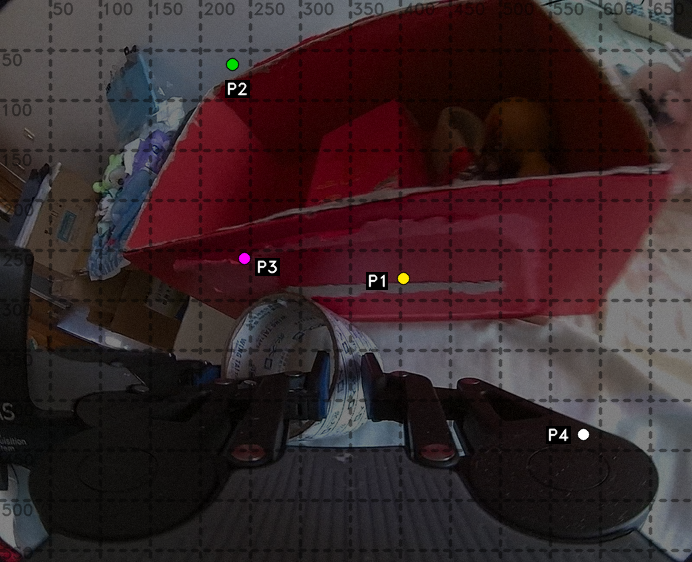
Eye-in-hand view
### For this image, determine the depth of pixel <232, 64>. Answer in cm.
61.6 cm

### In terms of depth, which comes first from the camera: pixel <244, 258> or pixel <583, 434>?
pixel <583, 434>

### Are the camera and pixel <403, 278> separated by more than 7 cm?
yes

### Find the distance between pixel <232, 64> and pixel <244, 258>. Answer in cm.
73.0 cm

